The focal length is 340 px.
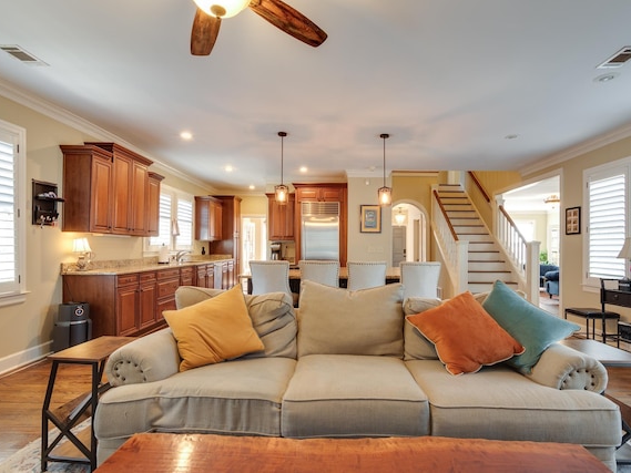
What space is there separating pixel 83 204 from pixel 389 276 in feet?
12.4

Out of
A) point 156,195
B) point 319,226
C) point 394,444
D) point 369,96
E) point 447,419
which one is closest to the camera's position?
point 394,444

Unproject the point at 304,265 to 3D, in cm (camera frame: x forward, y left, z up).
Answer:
(409, 12, -34)

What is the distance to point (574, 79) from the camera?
9.56 feet

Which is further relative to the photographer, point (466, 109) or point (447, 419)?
point (466, 109)

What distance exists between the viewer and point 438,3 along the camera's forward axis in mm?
2048

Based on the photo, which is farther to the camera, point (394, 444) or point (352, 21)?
point (352, 21)

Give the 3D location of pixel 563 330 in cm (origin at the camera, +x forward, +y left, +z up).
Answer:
(200, -150, -57)

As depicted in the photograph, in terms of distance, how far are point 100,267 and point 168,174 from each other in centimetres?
257

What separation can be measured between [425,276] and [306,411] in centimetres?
261

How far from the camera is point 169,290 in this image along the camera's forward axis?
17.9 feet

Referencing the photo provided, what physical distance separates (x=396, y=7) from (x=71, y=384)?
3.86 meters

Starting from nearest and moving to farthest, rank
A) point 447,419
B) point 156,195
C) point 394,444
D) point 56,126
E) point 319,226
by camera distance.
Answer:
point 394,444 < point 447,419 < point 56,126 < point 156,195 < point 319,226

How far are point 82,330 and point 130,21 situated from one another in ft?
10.4

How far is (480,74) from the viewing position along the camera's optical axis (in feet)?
9.48

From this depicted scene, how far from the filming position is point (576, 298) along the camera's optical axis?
4.95 m

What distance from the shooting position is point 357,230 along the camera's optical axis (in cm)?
687

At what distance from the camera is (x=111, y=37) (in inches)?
98.8

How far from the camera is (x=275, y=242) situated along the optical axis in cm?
803

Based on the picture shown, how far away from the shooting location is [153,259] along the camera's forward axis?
20.5 ft

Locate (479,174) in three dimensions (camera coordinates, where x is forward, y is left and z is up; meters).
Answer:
(8.34, -4.08, 1.54)

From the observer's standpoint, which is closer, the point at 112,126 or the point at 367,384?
the point at 367,384

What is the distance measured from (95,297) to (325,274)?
2.68 metres
